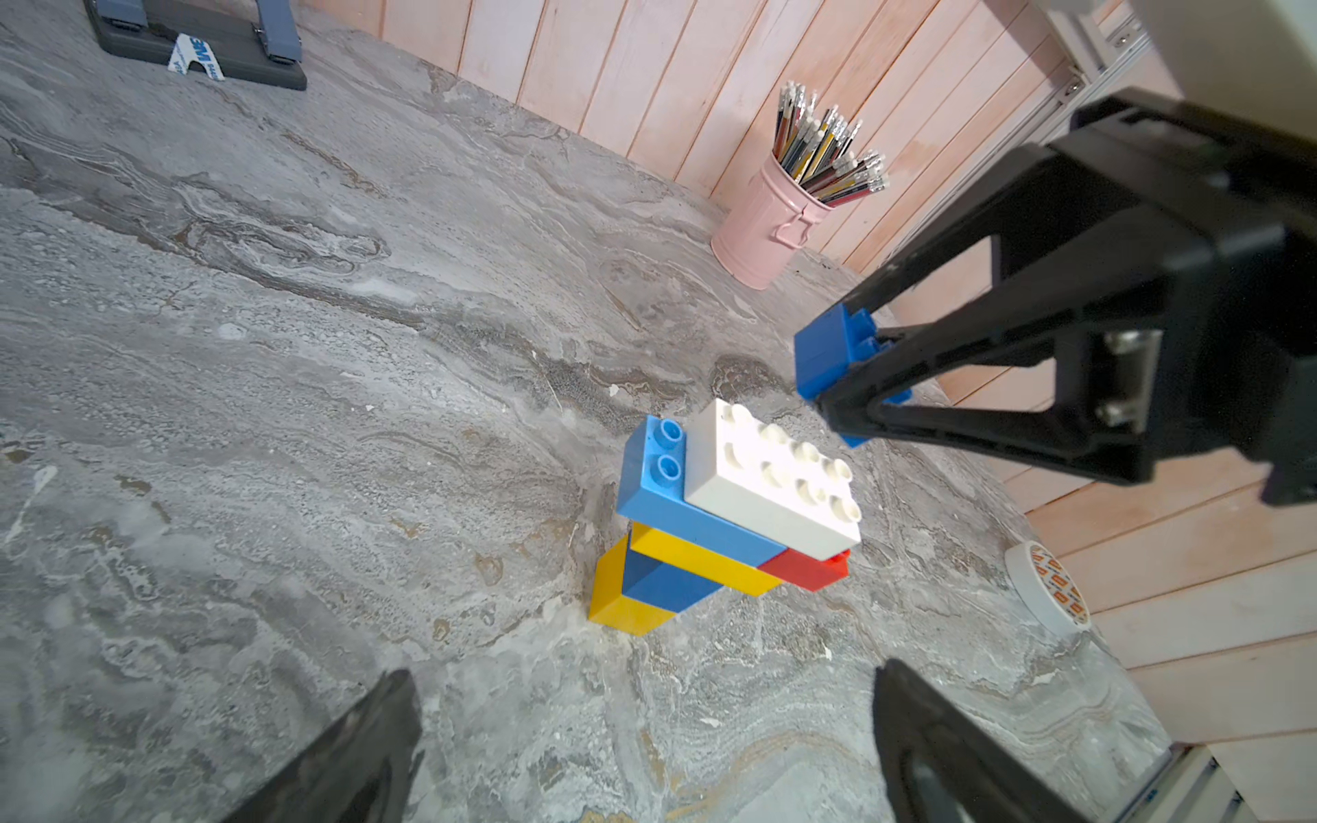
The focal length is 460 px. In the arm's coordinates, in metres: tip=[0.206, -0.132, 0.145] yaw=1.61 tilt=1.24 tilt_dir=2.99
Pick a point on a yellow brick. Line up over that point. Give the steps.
Yellow brick: pixel (651, 541)
Spot straight below the gripper: (486, 764)
Error right in the picture ~ 0.023 m
Error up in the picture ~ 0.053 m
Picture right, in the arm's axes = (cos(yaw), sin(yaw)) = (cos(1.61), sin(1.61)) = (-0.039, 0.999)
Picture up, in the arm's axes = (-sin(yaw), cos(yaw)) = (-0.999, -0.039)
Move = error right * picture right + error up * picture up = 0.023 * (-0.039, 0.999) + 0.053 * (-0.999, -0.039) = (-0.054, 0.021) m
New position = tip + move = (0.206, -0.132) + (-0.054, 0.021) = (0.152, -0.111) m
Distance to move = sqrt((-0.054)**2 + 0.021**2) = 0.058 m
Lined up already (within 0.02 m)? 0.058 >= 0.02, so no
